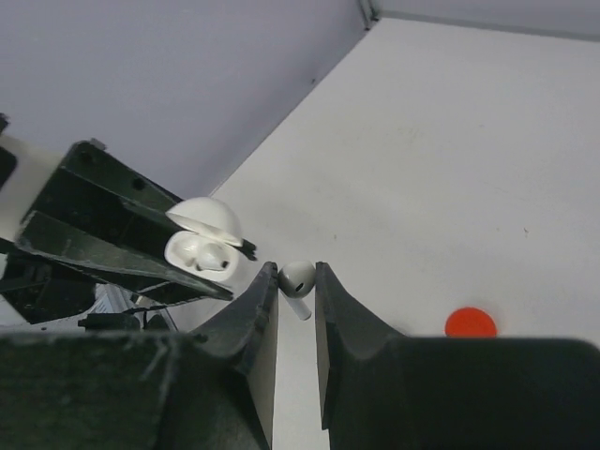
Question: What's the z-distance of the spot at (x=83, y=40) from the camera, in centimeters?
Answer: 55.0

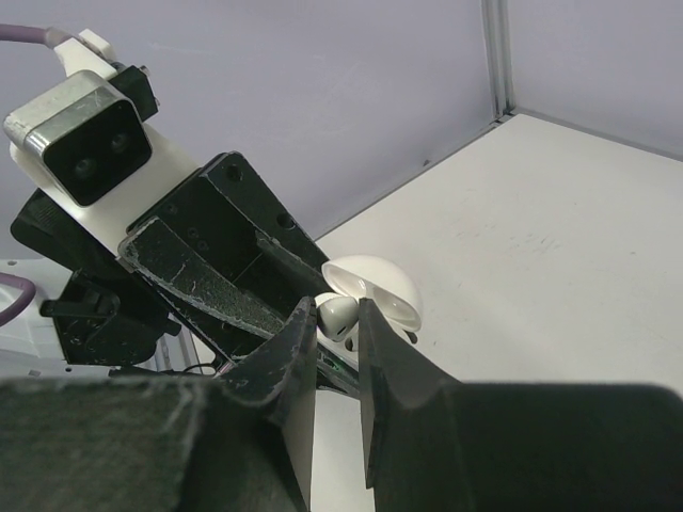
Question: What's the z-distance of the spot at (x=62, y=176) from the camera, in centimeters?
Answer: 16.0

